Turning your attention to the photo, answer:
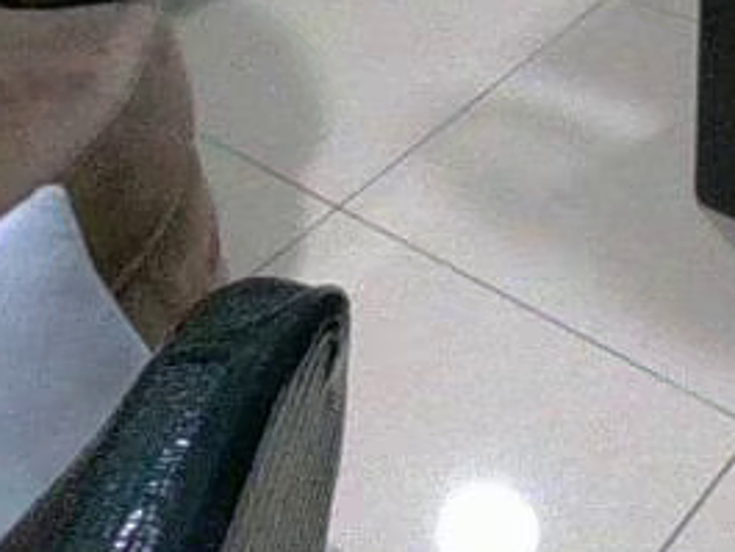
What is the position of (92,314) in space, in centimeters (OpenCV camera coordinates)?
(-19.4, 2.7, 84.8)

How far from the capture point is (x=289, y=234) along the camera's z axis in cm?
128.6

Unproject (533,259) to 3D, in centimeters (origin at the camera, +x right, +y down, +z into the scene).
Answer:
(17.4, -1.7, 117.6)

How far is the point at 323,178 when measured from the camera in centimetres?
134.4

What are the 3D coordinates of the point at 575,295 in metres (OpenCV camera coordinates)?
(0.209, 0.020, 1.128)

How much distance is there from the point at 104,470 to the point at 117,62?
0.94 metres

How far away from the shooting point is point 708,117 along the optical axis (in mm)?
1100

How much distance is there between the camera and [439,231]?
123.6cm

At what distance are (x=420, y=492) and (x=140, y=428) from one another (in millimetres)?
943

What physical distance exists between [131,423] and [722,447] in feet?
3.12

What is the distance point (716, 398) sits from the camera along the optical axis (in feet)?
3.27

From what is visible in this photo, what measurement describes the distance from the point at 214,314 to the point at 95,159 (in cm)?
87.2

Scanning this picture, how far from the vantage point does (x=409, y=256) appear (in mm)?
1218

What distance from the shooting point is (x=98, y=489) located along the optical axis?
0.07 metres

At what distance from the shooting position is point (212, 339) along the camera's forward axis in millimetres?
84

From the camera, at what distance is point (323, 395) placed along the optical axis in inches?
3.76
